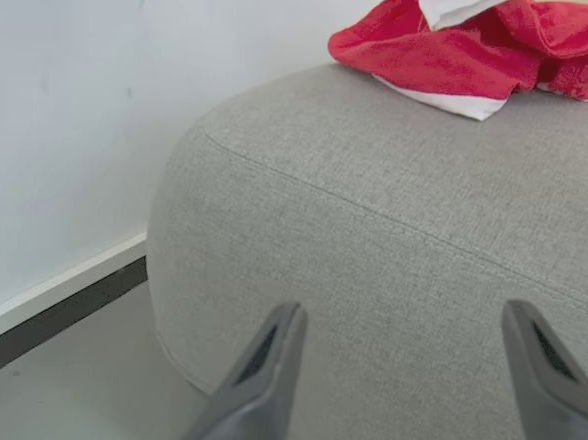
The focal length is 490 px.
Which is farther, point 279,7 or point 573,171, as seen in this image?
point 279,7

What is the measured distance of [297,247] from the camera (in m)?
0.32

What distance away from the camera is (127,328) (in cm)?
65.2

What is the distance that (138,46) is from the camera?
59.9 centimetres

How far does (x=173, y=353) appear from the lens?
449 mm

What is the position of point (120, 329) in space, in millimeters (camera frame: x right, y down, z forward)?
(-212, 138, 652)

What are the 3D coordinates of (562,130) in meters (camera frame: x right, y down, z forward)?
(0.201, -0.070, 0.348)

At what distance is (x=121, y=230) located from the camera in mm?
672

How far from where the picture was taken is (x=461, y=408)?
0.27 m

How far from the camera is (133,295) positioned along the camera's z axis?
70.3 cm

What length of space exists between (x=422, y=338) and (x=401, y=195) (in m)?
0.09

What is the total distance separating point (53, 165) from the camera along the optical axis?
568 millimetres

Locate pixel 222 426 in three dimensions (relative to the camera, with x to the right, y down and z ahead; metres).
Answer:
(-0.011, 0.032, 0.076)

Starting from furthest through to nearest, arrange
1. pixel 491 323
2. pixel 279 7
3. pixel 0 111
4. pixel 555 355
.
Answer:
1. pixel 279 7
2. pixel 0 111
3. pixel 491 323
4. pixel 555 355

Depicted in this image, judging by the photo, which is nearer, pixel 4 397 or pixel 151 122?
pixel 4 397

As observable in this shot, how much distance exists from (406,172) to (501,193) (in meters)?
0.06

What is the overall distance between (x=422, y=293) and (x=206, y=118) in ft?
0.72

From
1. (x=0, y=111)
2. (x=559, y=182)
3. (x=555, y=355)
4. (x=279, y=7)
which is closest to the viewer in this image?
(x=555, y=355)

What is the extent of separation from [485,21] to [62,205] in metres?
0.47

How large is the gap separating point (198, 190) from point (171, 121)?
0.33 metres

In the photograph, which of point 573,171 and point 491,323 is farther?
point 573,171

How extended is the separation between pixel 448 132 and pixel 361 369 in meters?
0.18

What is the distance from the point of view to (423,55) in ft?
1.20
